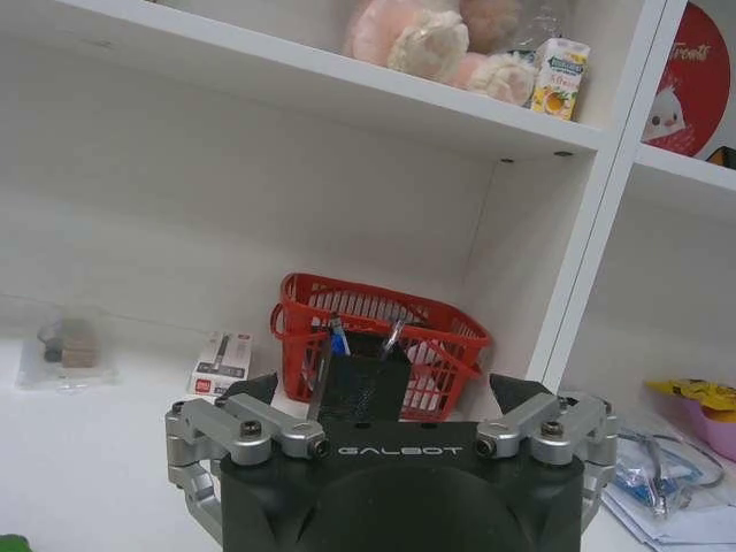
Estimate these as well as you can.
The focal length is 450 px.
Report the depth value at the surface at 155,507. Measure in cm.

29.1 cm

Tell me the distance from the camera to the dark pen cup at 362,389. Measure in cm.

36.0 cm

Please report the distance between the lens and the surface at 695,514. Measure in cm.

40.9 cm

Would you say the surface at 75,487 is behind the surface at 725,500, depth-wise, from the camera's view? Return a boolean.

False

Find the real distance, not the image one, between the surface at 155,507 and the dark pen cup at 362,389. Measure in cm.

16.3 cm

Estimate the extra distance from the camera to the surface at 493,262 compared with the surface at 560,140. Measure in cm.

16.1 cm

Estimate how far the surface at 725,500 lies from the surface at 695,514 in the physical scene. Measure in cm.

6.8 cm

